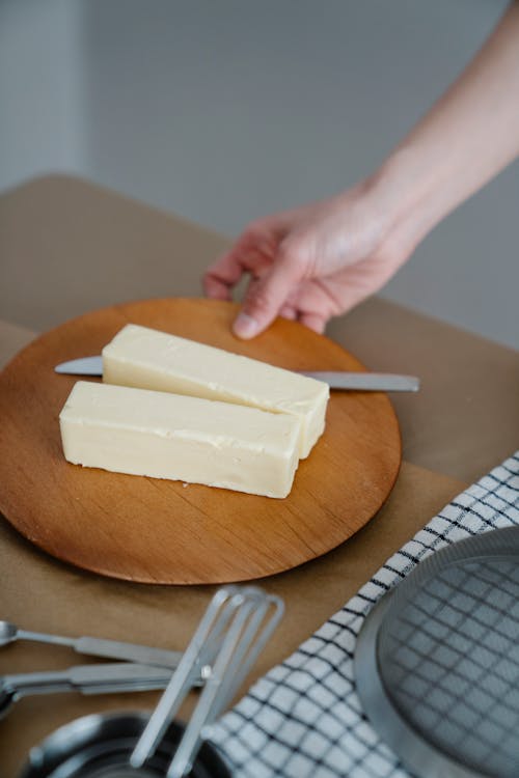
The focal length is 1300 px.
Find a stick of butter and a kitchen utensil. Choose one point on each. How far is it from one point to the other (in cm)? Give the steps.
Stick of butter: pixel (180, 439), depth ~ 63.0 cm
Kitchen utensil: pixel (319, 374), depth ~ 70.9 cm
Offset across the image ~ 7.8 cm
Depth offset = 70.9 - 63.0 = 7.9 cm
Straight-line distance = sqrt(offset across the image**2 + depth offset**2) = sqrt(7.8**2 + 7.9**2) = 11.1 cm
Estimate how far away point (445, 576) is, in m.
0.578
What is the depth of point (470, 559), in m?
0.582
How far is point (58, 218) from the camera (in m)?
0.855
